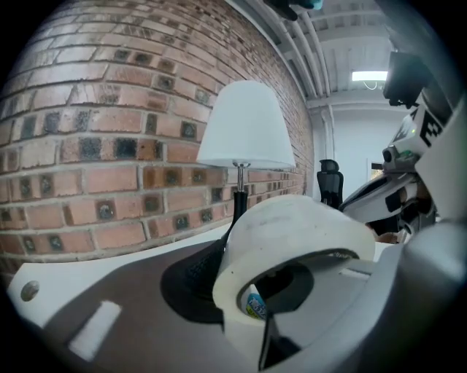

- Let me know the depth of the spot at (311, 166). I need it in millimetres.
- 1859 mm
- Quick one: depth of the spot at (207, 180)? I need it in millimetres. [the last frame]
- 307 mm
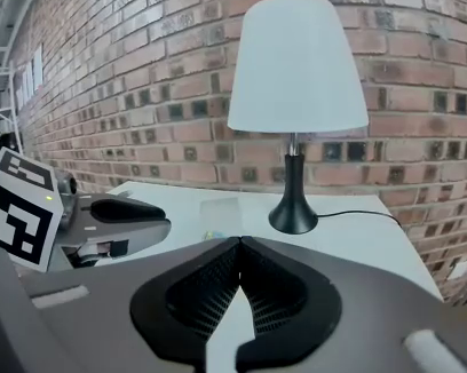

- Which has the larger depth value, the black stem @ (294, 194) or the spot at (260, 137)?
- the spot at (260, 137)
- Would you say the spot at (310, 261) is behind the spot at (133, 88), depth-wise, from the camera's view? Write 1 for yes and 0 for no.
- 0
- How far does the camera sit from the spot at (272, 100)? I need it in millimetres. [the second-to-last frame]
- 169 mm
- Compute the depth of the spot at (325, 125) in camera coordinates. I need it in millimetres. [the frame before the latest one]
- 1768 mm
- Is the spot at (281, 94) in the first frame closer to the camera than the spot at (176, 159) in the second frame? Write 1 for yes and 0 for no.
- 0
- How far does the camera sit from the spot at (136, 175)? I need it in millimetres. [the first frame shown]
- 181 mm
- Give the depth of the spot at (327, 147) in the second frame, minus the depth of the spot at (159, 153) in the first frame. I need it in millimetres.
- 137 mm
